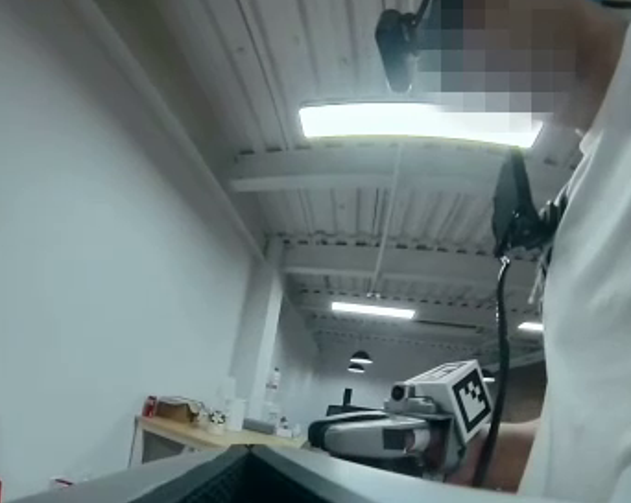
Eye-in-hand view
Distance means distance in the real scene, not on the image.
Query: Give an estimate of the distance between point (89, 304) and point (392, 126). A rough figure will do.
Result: 136 cm.
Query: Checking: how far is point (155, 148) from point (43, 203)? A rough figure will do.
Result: 70 cm.
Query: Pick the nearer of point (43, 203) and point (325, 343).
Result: Point (43, 203).
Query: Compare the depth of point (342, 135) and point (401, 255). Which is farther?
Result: Point (401, 255).
